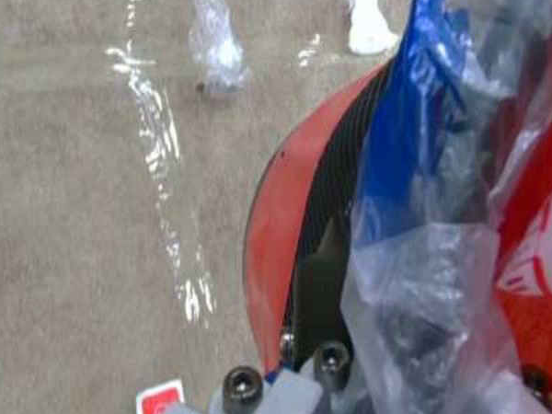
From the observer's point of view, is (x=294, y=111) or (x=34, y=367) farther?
(x=294, y=111)

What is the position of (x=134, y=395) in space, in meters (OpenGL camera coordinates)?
(-0.144, -0.145, -0.463)

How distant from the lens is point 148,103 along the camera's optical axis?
57.7 cm

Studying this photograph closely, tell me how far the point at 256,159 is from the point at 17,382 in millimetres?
326

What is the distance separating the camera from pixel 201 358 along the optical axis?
0.499 meters

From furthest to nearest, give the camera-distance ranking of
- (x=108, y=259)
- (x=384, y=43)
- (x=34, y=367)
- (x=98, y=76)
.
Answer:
(x=384, y=43) > (x=98, y=76) > (x=108, y=259) > (x=34, y=367)

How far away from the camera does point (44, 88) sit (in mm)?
541

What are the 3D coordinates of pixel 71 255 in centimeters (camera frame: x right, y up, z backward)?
(-21.4, -3.9, -48.8)

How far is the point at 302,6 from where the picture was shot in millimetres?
743

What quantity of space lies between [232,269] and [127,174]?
0.146 m

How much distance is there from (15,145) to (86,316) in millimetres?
161

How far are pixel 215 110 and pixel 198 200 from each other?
103 mm

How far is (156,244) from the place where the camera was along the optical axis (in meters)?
0.522

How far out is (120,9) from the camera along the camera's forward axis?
0.609 metres

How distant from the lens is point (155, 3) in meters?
0.631

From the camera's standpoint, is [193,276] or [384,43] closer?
[193,276]

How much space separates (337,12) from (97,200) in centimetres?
45.2

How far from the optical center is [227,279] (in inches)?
21.18

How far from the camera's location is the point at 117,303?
1.596 ft

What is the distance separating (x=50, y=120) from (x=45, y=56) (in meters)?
0.066

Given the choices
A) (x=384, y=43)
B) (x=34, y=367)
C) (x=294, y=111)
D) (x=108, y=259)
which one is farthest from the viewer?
(x=384, y=43)

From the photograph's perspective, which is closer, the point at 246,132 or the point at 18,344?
the point at 18,344

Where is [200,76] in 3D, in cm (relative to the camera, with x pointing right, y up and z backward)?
(-9.2, 11.9, -57.1)
